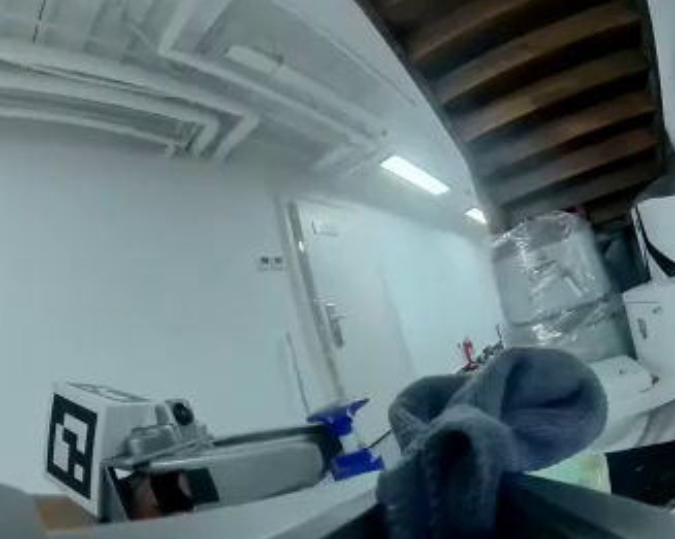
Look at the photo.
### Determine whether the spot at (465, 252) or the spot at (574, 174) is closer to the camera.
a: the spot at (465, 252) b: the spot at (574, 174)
b

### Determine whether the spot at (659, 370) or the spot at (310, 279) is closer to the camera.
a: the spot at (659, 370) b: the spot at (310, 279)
a

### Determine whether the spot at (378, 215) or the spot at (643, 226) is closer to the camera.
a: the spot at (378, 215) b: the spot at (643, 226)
b

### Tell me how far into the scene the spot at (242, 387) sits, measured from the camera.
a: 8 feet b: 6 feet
b

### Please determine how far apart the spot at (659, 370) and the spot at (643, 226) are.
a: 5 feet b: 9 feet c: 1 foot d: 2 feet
d

